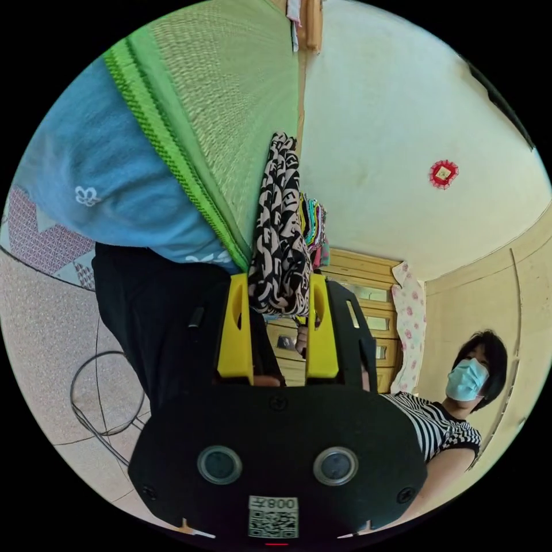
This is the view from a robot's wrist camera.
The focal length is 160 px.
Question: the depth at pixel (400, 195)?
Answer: Close to 44.7in.

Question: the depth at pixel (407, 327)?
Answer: Close to 86.1in.

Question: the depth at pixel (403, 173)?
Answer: Close to 37.3in.

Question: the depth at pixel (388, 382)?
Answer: Close to 82.1in.

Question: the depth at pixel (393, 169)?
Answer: Close to 36.5in.

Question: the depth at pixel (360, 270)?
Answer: Close to 100.6in.

